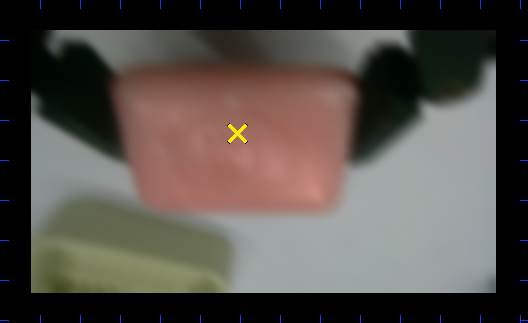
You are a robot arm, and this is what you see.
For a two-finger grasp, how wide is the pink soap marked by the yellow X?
Close to 5 centimeters.
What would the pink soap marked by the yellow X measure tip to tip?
That's around 7 centimeters.
